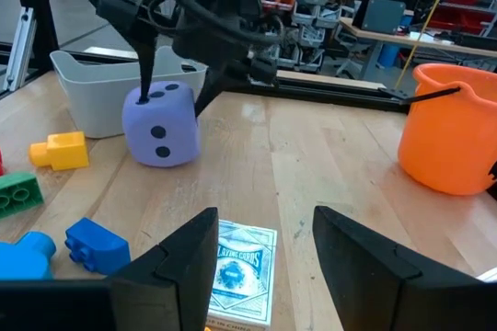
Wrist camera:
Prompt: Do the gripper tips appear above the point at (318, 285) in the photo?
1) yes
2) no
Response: 1) yes

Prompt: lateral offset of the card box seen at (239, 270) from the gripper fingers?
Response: 0.8 cm left

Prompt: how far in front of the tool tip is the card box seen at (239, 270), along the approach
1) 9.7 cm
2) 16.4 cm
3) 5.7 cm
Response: 1) 9.7 cm

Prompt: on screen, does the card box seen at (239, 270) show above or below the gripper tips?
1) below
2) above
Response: 1) below

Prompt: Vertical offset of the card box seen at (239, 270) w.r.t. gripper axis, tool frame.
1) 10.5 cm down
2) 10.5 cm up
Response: 1) 10.5 cm down

